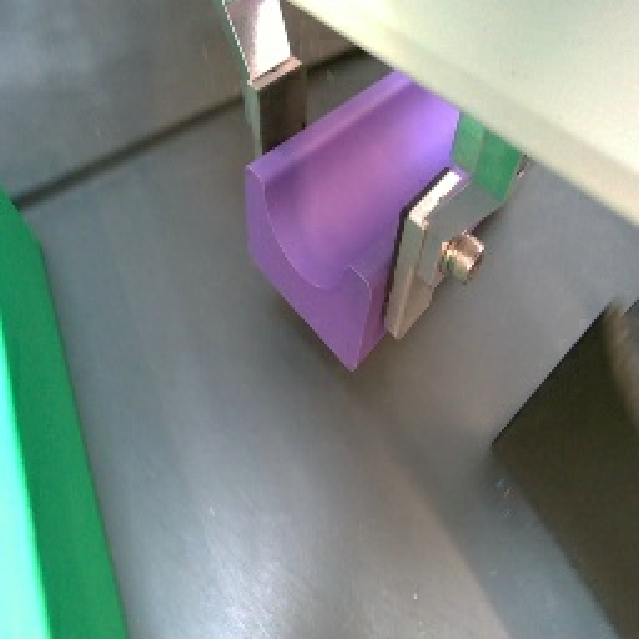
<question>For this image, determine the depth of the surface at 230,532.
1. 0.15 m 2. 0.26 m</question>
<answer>1</answer>
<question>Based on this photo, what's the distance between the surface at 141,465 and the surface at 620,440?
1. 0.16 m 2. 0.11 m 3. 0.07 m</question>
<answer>1</answer>
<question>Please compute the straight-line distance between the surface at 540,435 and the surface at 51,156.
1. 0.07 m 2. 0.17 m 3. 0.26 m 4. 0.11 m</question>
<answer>3</answer>
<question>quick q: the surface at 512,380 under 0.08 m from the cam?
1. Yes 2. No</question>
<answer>2</answer>
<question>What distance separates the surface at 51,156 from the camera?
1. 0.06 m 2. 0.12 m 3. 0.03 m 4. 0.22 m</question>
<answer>4</answer>
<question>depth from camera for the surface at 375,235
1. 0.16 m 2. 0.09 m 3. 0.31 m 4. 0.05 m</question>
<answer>1</answer>
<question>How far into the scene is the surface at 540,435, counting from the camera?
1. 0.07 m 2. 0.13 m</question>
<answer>2</answer>
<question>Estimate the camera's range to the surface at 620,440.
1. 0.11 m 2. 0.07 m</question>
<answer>1</answer>
